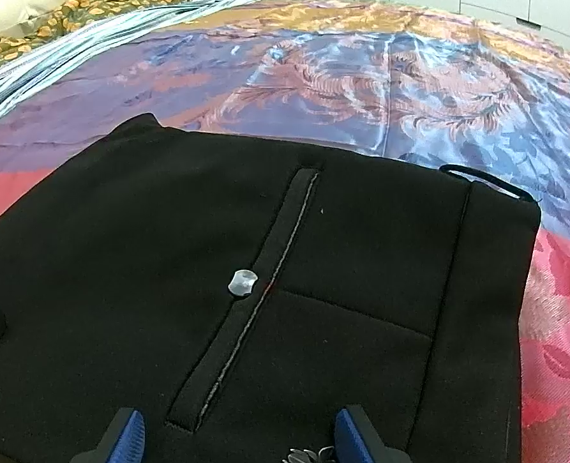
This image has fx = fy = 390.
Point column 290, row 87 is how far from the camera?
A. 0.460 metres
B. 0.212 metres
A. 0.460 metres
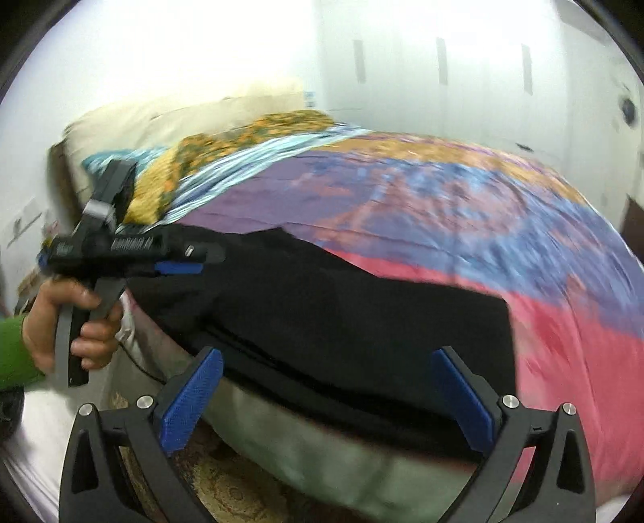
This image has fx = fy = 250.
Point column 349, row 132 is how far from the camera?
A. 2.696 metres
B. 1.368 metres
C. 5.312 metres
B. 1.368 metres
